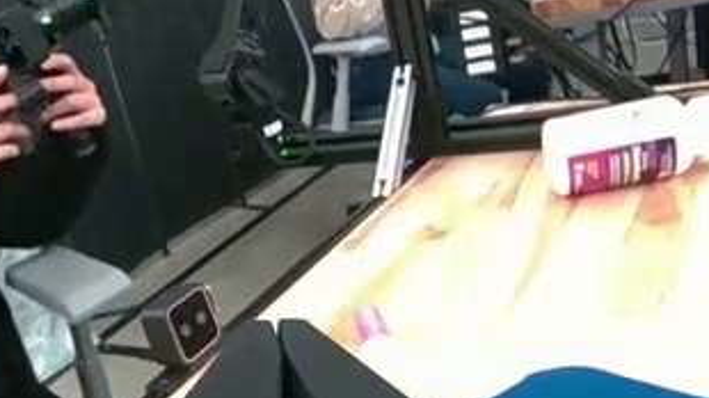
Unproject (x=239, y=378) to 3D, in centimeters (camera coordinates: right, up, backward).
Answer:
(-1.3, -2.0, -8.2)

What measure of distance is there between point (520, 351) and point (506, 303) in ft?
0.21

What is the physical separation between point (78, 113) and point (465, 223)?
15.06 inches

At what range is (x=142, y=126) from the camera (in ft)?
10.29

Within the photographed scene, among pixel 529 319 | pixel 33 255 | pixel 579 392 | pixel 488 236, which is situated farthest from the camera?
pixel 33 255

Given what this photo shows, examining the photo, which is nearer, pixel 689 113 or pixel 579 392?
pixel 579 392

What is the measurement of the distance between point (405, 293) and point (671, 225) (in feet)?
0.65

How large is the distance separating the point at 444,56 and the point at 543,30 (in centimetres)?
10.7

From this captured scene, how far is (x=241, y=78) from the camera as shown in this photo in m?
0.94

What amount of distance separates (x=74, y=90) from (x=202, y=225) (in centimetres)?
277.9

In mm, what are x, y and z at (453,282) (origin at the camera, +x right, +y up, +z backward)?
(71, -62, -569)

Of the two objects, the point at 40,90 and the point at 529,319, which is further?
the point at 40,90

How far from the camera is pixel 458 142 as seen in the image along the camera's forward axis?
85.0cm

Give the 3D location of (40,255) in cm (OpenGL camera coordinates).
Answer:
(-45.8, -8.1, -102.3)

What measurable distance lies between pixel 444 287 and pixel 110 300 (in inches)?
18.03

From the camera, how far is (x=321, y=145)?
38.12 inches

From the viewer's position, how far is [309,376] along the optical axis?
86 millimetres

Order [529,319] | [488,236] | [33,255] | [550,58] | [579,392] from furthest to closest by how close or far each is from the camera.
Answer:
1. [33,255]
2. [550,58]
3. [488,236]
4. [529,319]
5. [579,392]

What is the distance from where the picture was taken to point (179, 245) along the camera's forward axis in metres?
3.28

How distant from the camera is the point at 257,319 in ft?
1.90

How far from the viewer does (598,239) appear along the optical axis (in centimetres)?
59.1

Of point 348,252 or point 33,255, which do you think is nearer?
point 348,252

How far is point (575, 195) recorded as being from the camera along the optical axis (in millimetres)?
675
